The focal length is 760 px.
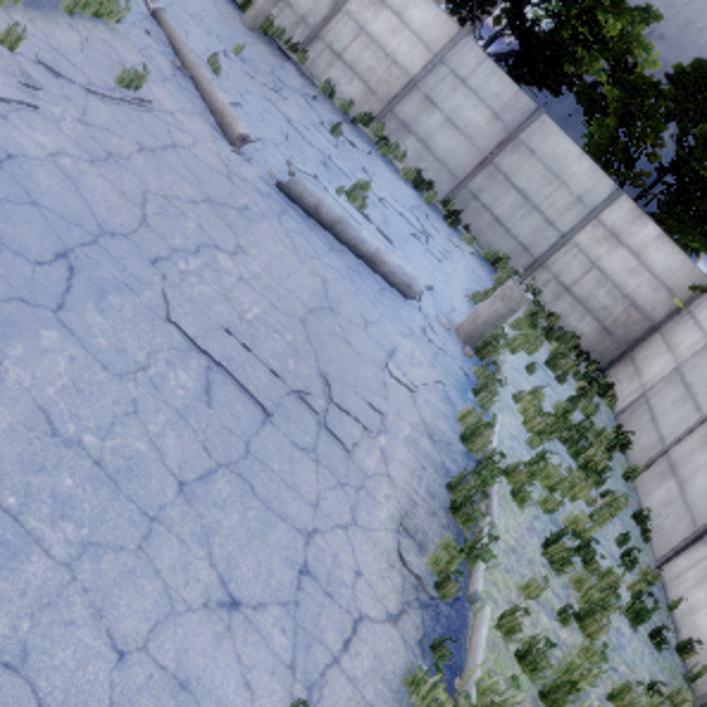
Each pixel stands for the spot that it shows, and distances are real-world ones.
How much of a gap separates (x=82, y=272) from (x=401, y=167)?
47.5ft

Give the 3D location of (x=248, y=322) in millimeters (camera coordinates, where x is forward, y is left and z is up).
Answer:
(8224, 1137, 394)

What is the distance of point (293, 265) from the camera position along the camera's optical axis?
33.8ft

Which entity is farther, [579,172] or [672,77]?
[672,77]

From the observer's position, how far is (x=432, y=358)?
11940 millimetres

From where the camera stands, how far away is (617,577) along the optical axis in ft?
35.7

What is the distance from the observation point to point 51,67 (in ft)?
28.2

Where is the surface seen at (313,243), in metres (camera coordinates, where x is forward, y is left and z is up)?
(11.39, 0.63, 1.72)

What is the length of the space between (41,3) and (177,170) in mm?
3210

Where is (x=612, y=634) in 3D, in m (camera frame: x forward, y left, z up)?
(10.13, -3.13, -3.26)

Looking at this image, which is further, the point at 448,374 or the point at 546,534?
the point at 448,374

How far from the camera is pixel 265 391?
7.59m

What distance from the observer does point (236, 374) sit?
7392mm

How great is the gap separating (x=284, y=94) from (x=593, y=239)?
29.8 ft

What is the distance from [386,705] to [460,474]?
11.1 feet

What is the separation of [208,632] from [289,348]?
3.82 metres

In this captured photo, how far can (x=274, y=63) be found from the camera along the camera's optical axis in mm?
17890

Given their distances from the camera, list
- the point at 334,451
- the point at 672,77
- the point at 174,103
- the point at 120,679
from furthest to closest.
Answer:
1. the point at 672,77
2. the point at 174,103
3. the point at 334,451
4. the point at 120,679

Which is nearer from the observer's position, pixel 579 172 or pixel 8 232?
pixel 8 232

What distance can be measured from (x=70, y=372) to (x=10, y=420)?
0.75m

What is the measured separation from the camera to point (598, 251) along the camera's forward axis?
20.1 metres

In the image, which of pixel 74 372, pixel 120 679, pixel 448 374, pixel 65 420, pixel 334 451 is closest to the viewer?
pixel 120 679

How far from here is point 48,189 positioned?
7.04m
